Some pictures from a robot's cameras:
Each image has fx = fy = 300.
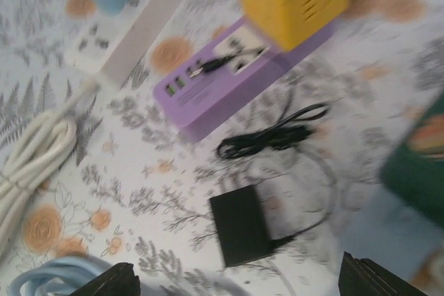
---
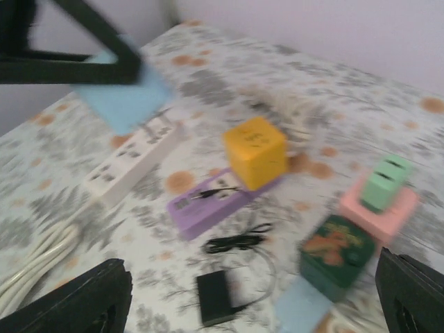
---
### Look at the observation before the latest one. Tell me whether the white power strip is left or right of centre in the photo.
left

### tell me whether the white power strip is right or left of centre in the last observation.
left

